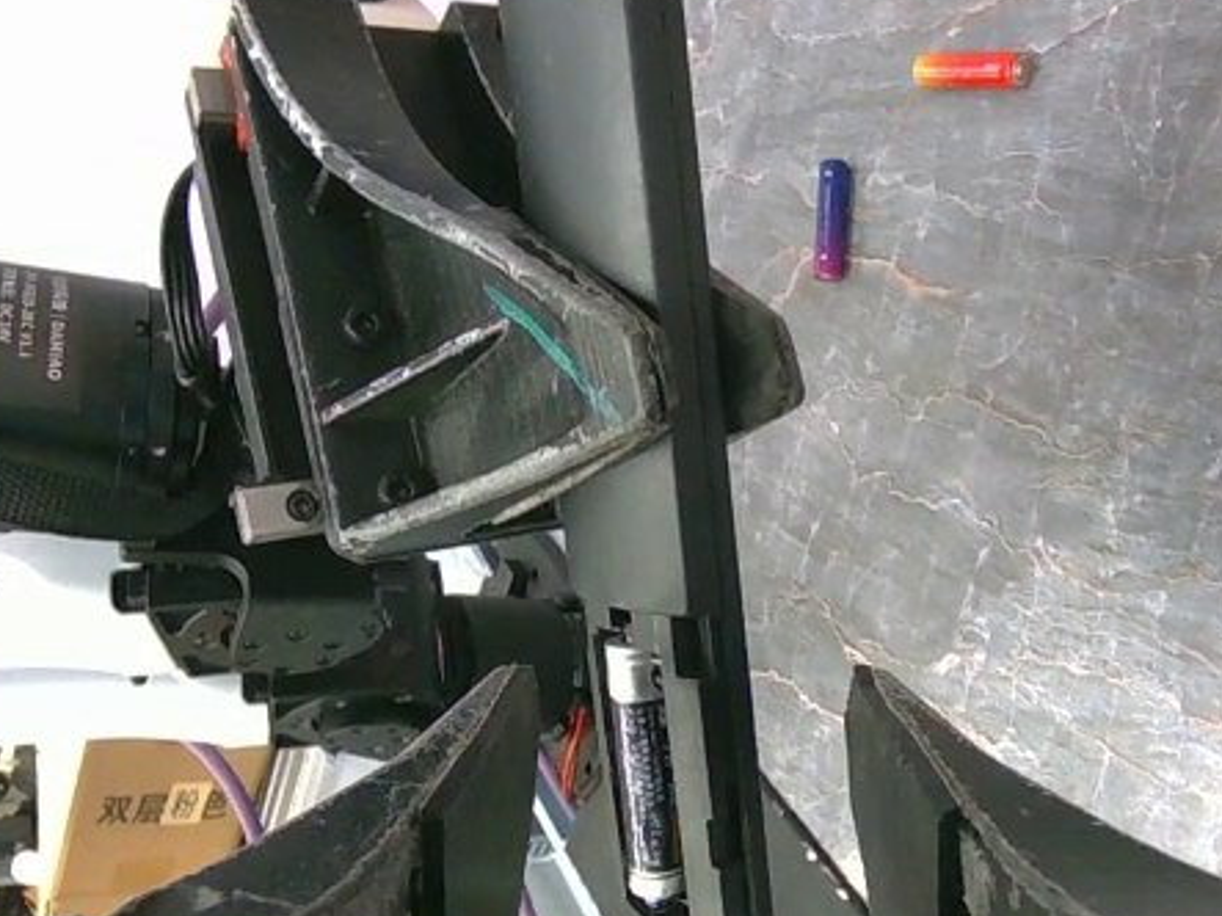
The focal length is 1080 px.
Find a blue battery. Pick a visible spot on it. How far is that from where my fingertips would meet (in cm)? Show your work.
Where the fingertips would meet: pixel (687, 688), depth ~ 14.9 cm
Blue battery: pixel (834, 175), depth ~ 38.6 cm
Forward = object depth - fingertip depth = 38.6 - 14.9 = 23.7 cm
Right of the fingertips ~ 4.9 cm
Down from the fingertips ~ -15.5 cm
Total distance = sqrt(forward**2 + right**2 + down**2) = sqrt(23.7**2 + 4.9**2 + (-15.5)**2) = 28.7 cm
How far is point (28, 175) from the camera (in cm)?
55.3
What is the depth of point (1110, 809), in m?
0.285
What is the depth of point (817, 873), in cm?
37.0
